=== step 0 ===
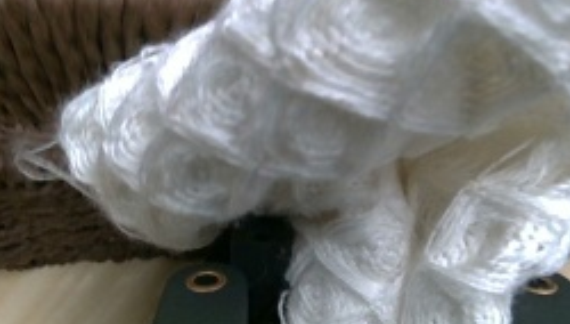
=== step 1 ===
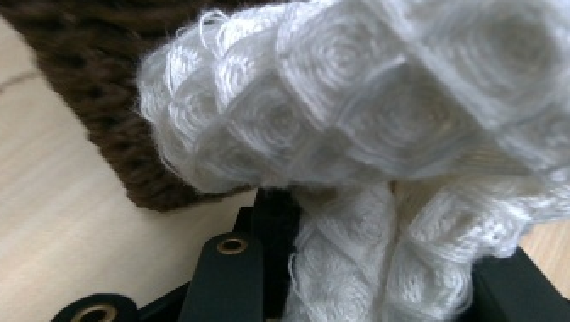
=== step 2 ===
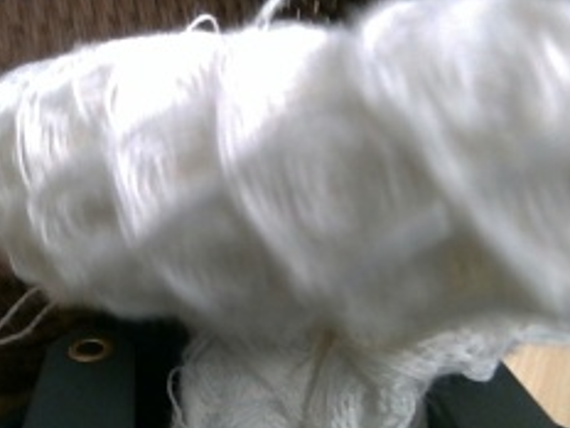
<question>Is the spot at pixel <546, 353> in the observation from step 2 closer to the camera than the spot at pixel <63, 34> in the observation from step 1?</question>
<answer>no</answer>
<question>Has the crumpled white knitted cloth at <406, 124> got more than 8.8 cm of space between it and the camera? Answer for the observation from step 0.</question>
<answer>no</answer>
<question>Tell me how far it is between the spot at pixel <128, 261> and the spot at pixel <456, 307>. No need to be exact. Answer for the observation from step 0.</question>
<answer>14 cm</answer>
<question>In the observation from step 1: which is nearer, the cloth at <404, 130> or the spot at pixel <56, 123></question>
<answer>the cloth at <404, 130></answer>
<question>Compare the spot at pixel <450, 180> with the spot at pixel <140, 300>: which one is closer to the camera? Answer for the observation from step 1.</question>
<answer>the spot at pixel <450, 180></answer>
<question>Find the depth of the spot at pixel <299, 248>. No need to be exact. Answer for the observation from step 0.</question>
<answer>7 cm</answer>
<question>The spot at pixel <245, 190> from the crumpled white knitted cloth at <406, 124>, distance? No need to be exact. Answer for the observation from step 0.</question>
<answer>2 cm</answer>
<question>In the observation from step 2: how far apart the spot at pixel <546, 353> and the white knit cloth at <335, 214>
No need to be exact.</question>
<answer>20 cm</answer>
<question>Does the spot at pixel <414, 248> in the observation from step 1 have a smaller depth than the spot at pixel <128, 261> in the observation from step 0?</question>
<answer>yes</answer>
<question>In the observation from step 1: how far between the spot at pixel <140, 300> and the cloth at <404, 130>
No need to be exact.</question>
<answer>12 cm</answer>
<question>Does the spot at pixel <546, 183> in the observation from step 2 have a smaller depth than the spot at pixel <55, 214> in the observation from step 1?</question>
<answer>yes</answer>
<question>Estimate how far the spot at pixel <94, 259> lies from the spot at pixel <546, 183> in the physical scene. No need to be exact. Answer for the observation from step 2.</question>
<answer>4 cm</answer>
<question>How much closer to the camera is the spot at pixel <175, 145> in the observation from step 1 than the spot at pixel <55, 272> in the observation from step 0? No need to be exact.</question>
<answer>11 cm</answer>
